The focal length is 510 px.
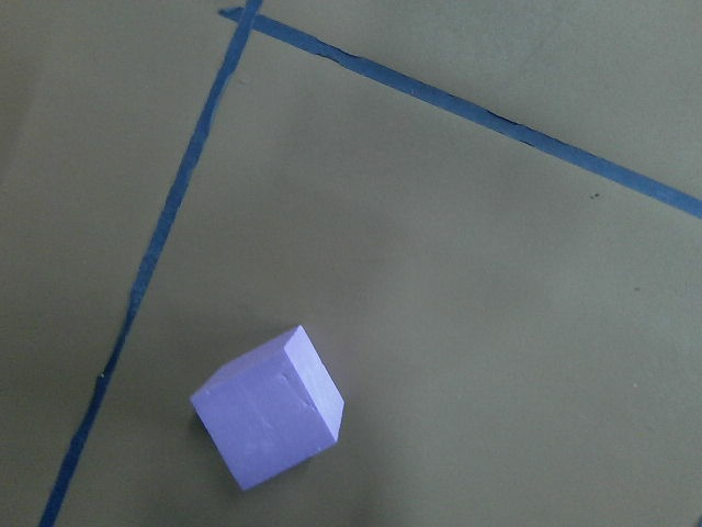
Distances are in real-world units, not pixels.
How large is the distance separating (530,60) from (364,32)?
10.2cm

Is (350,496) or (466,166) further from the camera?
(350,496)

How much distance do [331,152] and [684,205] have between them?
21.8cm

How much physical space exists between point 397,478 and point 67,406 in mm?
227

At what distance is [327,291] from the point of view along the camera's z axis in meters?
0.325

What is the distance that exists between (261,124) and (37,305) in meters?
0.192

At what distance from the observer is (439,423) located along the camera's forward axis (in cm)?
32.9

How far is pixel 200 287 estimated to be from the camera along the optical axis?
0.330 meters

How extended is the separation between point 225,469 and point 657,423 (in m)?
0.282

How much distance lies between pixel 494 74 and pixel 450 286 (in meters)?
0.132

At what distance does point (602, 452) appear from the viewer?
1.065 feet

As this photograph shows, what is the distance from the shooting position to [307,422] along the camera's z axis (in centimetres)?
27.2

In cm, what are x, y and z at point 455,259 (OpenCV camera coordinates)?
(6.5, -0.1, 31.9)

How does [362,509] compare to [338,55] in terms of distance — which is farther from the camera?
[362,509]

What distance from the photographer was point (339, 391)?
33.0 centimetres

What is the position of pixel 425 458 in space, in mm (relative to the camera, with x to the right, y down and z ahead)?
(47, 128, 331)

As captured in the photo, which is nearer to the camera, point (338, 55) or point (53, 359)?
point (338, 55)

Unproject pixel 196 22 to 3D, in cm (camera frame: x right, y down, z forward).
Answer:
(-9.7, -14.9, 31.5)

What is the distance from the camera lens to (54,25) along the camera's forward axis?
32.0cm

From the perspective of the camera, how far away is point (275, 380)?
0.271 meters

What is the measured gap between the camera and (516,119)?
309 mm
